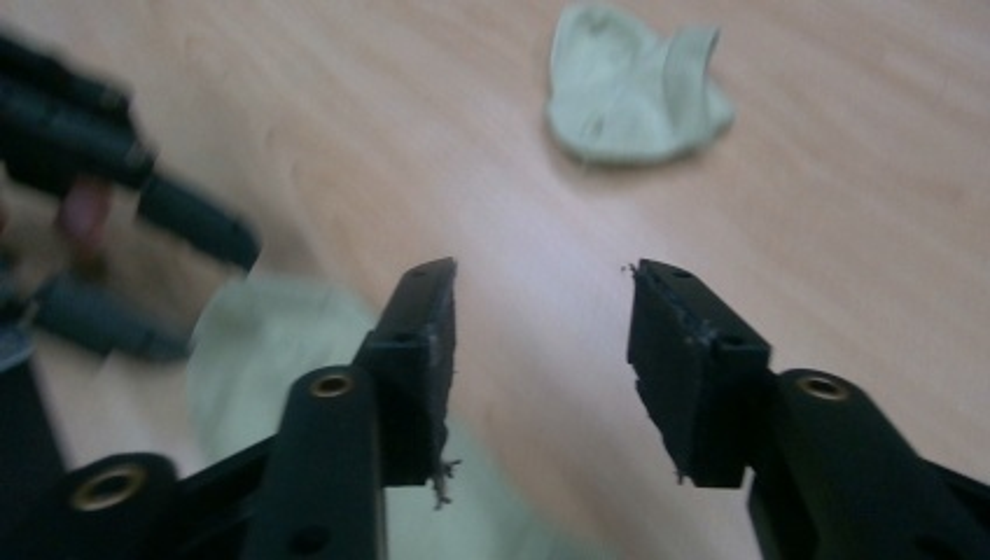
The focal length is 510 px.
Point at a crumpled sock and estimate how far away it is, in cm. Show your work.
Location: (636, 87)
Edges: (549, 84), (715, 84)
Apparent size = 715 - 549 = 166 px
True size: about 8.6 cm
Depth = focal length * true size / apparent size = 510 * 8.6 / 166 = 26.4 cm
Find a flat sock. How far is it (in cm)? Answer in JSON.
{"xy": [267, 351], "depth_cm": 19.6}
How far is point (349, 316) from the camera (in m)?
0.203
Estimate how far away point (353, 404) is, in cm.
6.7
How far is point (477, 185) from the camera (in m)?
0.234
